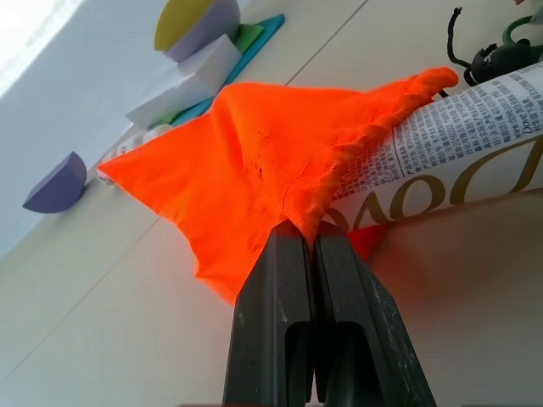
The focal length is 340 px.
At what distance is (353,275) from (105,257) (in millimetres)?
316

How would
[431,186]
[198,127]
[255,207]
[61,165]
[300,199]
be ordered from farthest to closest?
[61,165] → [198,127] → [255,207] → [431,186] → [300,199]

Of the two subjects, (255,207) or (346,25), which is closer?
(255,207)

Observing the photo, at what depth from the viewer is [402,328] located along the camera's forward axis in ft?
0.207

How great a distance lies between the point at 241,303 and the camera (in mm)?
66

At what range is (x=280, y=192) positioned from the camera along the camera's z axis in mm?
126

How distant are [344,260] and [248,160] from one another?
9.9 cm

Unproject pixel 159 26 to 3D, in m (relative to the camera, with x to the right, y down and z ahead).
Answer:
(-0.160, -0.257, 0.472)

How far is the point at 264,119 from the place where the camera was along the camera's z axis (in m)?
0.165

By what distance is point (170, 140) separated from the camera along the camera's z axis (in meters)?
0.242

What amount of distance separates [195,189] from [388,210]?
132mm

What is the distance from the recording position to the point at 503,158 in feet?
0.332

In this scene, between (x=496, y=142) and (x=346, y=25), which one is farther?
(x=346, y=25)

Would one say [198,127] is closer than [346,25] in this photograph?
Yes

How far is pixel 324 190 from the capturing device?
0.316 feet

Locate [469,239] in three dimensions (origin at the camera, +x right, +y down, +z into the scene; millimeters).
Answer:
(64, 11, 109)

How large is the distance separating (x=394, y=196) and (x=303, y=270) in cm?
6.1

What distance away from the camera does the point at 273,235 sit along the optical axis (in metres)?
0.081

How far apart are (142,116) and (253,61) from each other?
0.692ft

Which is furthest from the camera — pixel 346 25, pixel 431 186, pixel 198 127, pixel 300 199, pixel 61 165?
pixel 61 165

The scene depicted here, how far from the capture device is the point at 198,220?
19.8 centimetres

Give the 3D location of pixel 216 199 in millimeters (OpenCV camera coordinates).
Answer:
(-33, -4, 200)

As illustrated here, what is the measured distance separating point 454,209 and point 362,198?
0.106 ft
